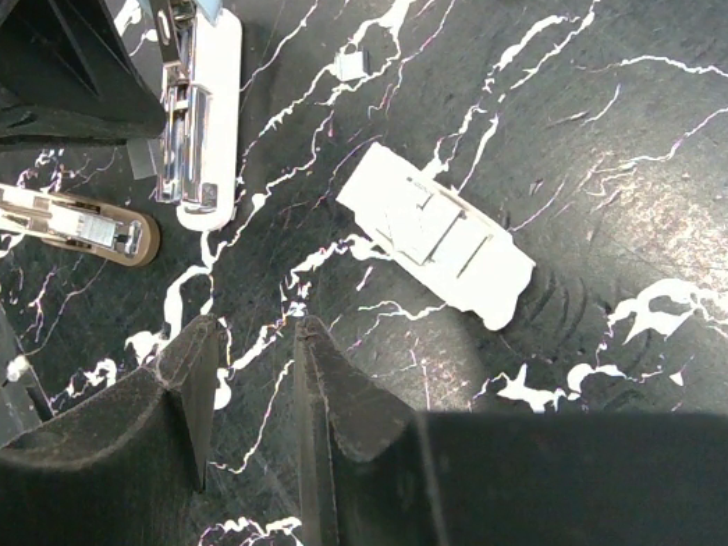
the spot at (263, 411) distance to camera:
0.267 m.
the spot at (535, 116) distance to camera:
0.227 m.
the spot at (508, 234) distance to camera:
0.228 m.
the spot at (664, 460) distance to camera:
0.036 m.
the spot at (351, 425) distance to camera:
0.080 m.
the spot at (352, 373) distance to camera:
0.103 m.
